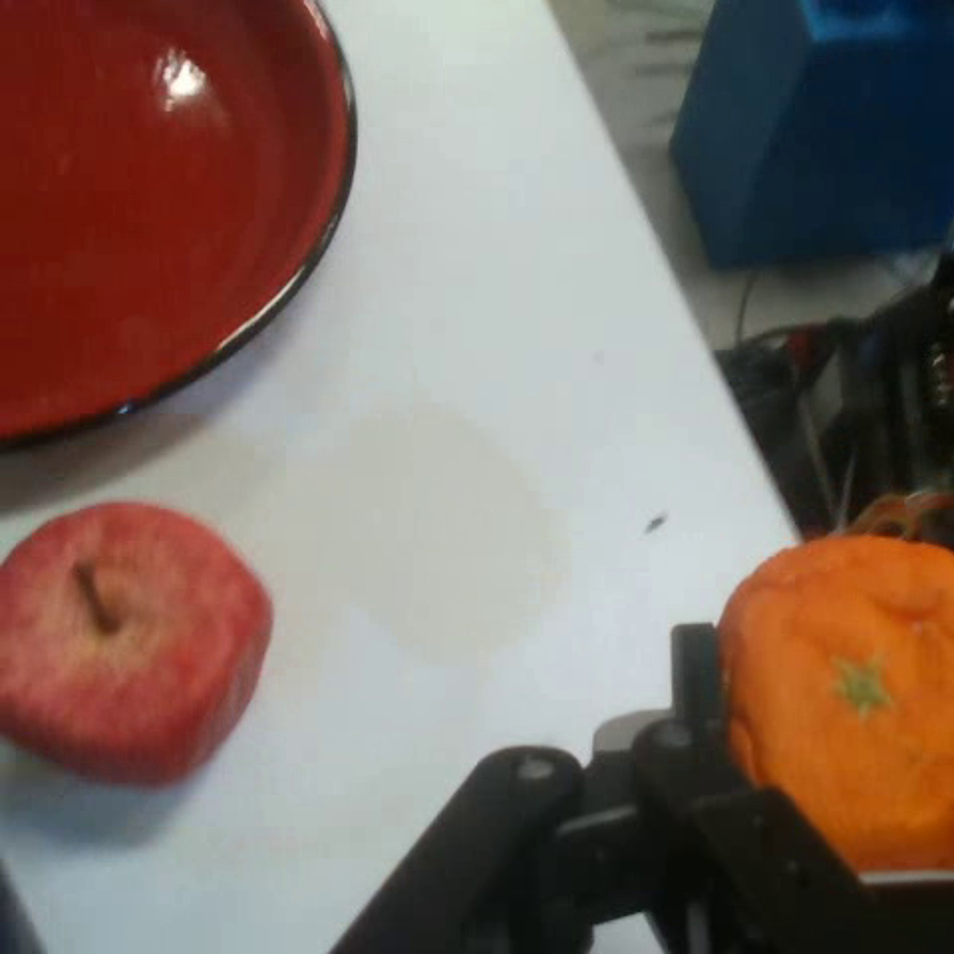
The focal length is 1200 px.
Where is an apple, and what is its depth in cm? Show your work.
Pixel: (122, 636)
Edges: (136, 503), (136, 784)
Apparent span = 784 - 503 = 281 px
True span ≈ 6.9 cm
Distance = focal length * true span / apparent span = 1200 * 6.9 / 281 = 29.5 cm
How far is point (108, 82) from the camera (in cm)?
42.2
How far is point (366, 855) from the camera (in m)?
0.34
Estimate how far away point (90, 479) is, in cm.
36.7
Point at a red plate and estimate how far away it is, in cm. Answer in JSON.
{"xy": [140, 199], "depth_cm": 40.5}
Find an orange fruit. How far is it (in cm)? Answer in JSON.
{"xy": [873, 696], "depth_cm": 15.7}
